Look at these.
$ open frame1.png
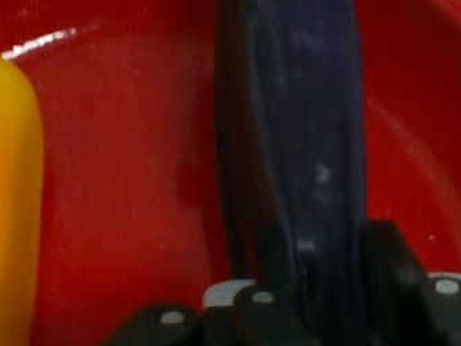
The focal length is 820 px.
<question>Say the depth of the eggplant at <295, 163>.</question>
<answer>0.196 m</answer>
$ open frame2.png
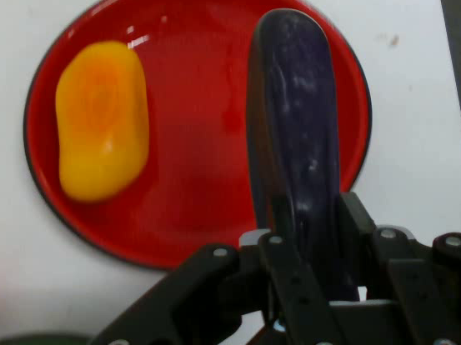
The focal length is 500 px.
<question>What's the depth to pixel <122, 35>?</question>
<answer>0.417 m</answer>
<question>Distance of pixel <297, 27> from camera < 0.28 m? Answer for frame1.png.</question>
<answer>yep</answer>
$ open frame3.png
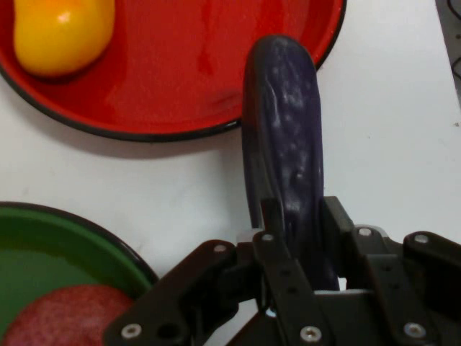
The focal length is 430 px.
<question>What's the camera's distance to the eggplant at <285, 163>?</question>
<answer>0.197 m</answer>
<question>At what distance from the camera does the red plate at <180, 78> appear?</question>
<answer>0.305 m</answer>
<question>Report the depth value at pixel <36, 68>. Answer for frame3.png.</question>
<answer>0.273 m</answer>
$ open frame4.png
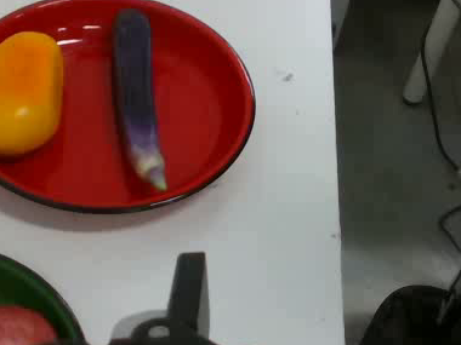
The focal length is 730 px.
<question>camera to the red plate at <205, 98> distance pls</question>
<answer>0.654 m</answer>
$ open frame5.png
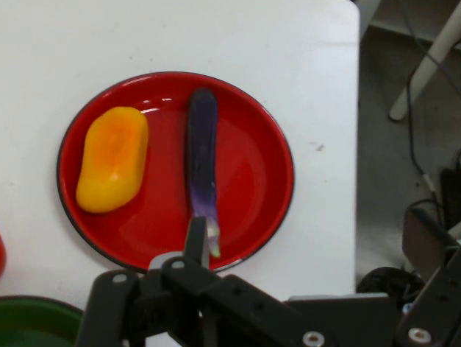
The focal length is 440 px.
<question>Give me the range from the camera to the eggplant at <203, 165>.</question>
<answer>0.462 m</answer>
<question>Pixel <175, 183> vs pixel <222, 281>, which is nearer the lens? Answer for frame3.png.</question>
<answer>pixel <222, 281></answer>
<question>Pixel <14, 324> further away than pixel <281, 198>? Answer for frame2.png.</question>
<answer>yep</answer>
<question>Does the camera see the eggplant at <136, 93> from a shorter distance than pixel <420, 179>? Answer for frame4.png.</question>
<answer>yep</answer>
